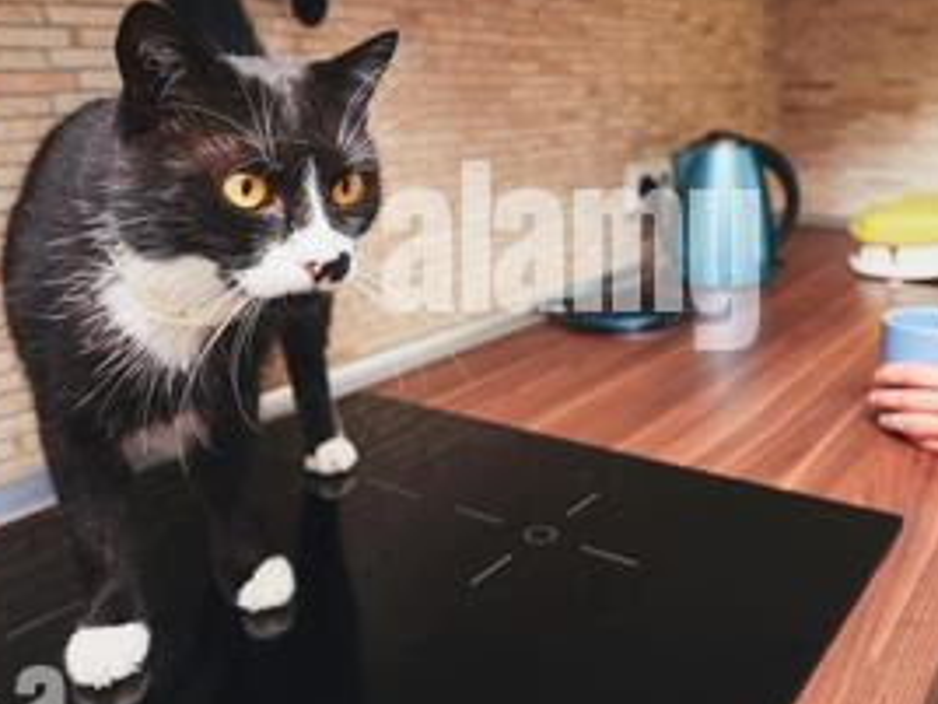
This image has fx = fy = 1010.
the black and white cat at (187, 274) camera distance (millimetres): 554
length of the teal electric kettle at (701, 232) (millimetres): 300
